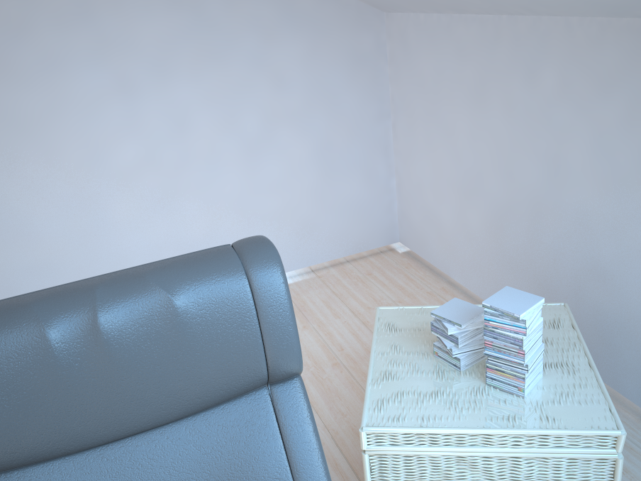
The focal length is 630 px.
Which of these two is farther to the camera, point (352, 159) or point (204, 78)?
point (352, 159)

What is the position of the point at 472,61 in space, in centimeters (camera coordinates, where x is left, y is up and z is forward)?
(-72, 85, 299)

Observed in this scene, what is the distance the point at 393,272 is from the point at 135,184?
64.2 inches

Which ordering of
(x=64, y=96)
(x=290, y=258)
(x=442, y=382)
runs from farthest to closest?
(x=290, y=258) > (x=64, y=96) > (x=442, y=382)

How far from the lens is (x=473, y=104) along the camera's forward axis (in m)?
3.06

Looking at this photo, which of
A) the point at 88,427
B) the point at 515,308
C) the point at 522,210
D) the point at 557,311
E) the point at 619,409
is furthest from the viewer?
the point at 522,210

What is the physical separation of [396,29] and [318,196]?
108 cm

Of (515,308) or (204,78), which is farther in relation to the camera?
(204,78)

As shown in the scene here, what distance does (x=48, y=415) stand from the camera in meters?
1.16

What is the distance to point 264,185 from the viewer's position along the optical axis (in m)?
3.75

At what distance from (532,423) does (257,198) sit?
7.61 ft

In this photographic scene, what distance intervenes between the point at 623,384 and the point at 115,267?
8.67ft

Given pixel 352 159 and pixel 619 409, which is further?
pixel 352 159

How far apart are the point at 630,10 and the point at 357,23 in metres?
1.86

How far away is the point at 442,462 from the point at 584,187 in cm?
127

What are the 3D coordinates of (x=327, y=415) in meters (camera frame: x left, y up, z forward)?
(-0.03, -0.76, 2.72)

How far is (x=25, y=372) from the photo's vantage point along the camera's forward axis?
113cm

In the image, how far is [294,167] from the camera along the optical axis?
378 cm

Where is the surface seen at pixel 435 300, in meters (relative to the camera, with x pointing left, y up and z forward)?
(-0.65, -0.34, 3.54)

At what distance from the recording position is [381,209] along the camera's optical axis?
4.10m

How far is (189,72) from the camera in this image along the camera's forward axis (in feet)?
11.1

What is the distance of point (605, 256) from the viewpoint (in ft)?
8.12

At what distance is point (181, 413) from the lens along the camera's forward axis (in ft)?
4.14
